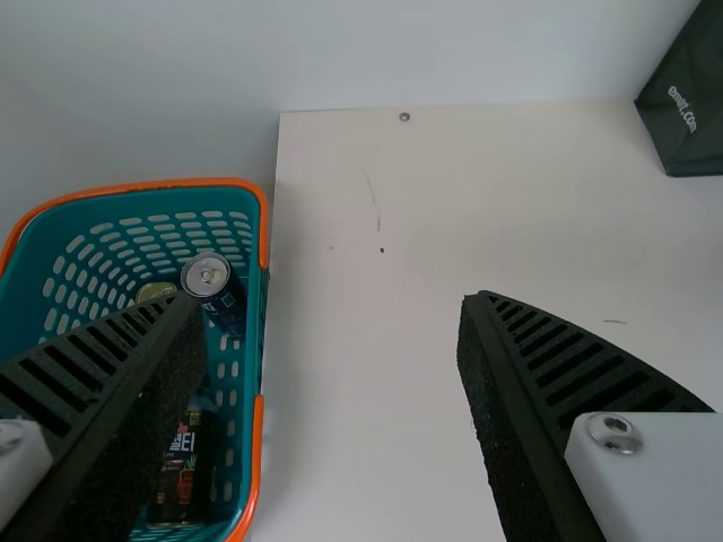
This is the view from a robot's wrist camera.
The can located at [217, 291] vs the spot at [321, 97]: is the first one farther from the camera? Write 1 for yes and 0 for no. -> 0
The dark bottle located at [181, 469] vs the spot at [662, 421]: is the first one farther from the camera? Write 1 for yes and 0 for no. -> 1
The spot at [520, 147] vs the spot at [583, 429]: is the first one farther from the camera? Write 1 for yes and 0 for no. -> 1
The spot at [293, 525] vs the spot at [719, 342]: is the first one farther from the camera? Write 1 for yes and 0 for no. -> 0
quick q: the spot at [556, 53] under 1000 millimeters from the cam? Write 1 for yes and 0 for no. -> 1
